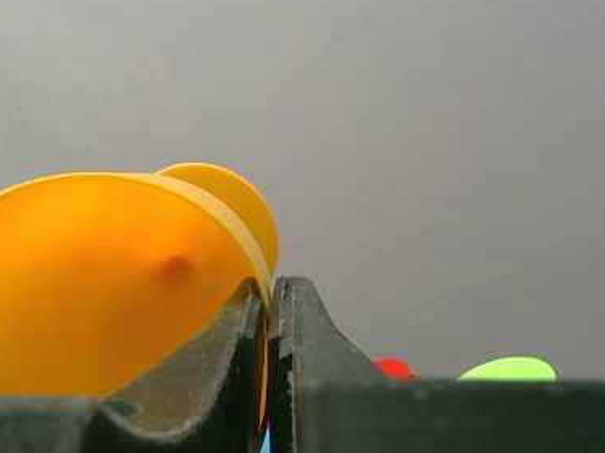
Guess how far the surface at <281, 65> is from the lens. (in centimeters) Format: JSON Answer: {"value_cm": 78.6}
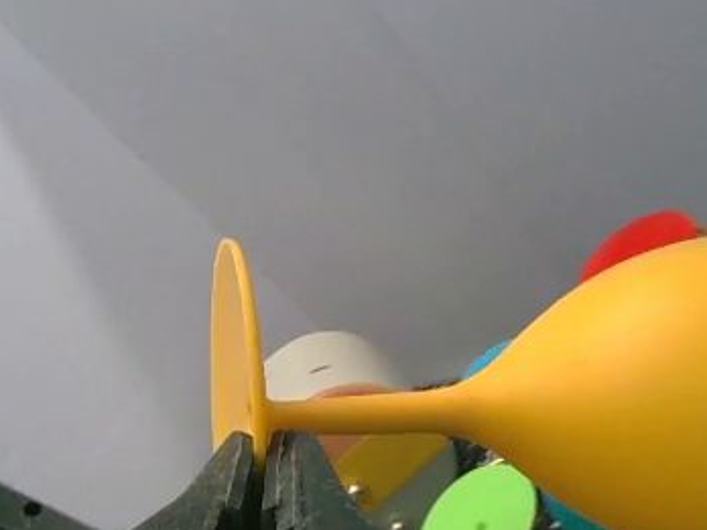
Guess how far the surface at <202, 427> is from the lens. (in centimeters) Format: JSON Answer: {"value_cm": 104.2}
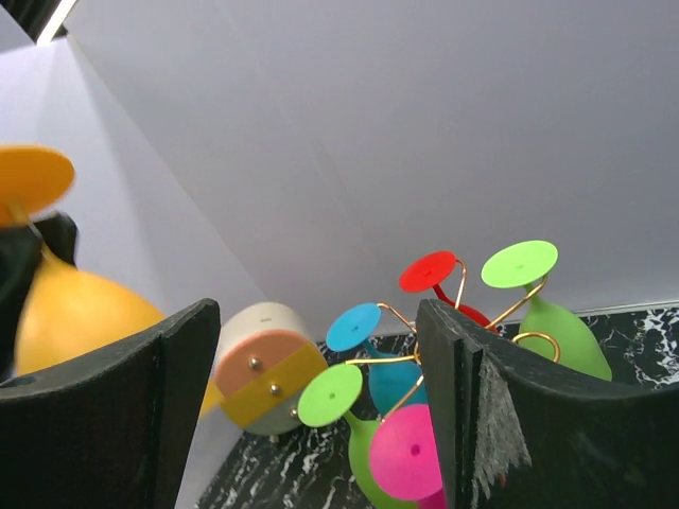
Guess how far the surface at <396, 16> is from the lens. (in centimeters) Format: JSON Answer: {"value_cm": 64.9}
